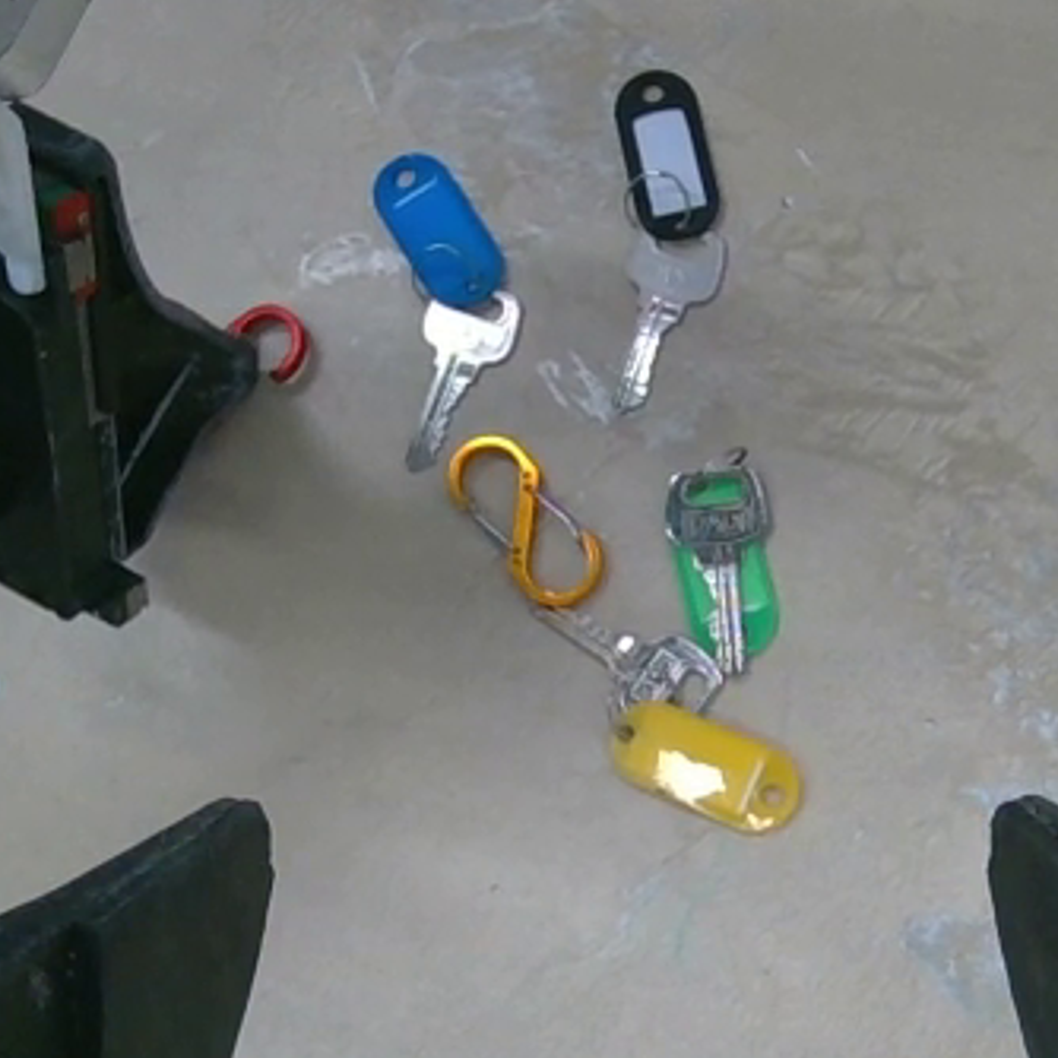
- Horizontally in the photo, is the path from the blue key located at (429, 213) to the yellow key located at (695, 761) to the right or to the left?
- Right.
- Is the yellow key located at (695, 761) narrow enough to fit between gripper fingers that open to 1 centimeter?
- No.
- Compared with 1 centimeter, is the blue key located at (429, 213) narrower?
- No.
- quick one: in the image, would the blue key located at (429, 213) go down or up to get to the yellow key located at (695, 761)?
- Down.
